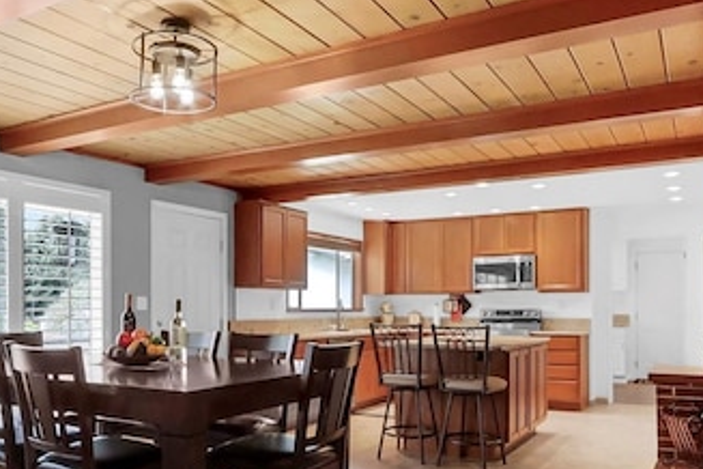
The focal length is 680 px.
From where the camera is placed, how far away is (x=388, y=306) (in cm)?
918

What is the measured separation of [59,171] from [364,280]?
16.5ft

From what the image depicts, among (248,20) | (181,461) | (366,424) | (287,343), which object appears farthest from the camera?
(366,424)

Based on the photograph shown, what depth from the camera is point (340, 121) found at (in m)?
4.10

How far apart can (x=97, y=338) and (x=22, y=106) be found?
172 centimetres

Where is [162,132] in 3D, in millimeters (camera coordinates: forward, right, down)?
(4192, -1187, -628)

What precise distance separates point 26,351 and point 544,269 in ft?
22.1

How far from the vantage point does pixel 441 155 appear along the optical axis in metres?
4.94

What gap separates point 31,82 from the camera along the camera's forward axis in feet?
10.6

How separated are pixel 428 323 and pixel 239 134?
4.92 metres

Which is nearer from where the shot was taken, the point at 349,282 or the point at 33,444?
the point at 33,444

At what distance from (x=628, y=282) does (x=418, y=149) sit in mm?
5804

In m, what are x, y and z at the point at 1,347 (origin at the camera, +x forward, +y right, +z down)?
(2.23, -1.23, 0.39)

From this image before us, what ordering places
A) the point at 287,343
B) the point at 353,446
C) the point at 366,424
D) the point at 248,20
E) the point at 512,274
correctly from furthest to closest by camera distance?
the point at 512,274 → the point at 366,424 → the point at 353,446 → the point at 287,343 → the point at 248,20

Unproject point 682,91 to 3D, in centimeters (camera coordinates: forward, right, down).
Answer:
(357, 158, -67)

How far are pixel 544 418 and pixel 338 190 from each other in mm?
2983

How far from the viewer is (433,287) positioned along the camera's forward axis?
865 centimetres

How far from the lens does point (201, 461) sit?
204 cm

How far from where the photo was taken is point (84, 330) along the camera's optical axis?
14.7ft

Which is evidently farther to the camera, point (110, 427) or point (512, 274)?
point (512, 274)

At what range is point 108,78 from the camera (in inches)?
127

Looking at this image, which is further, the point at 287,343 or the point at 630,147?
the point at 630,147

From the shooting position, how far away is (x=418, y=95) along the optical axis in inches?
143
